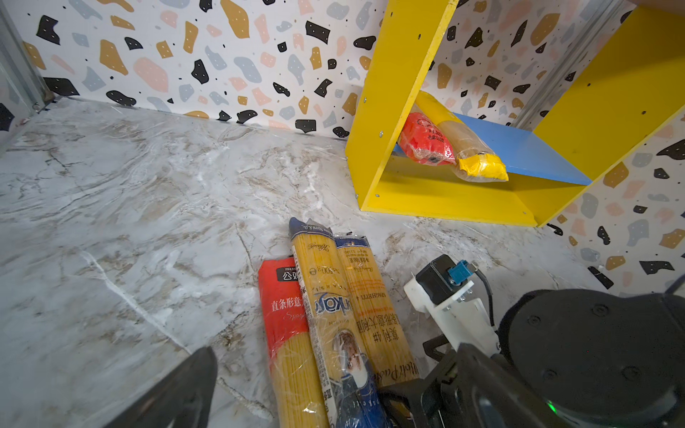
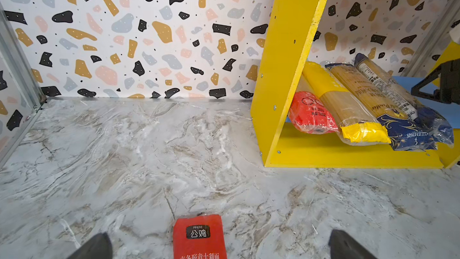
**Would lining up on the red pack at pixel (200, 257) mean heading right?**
no

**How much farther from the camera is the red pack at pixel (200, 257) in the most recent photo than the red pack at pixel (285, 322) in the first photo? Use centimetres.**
5.7

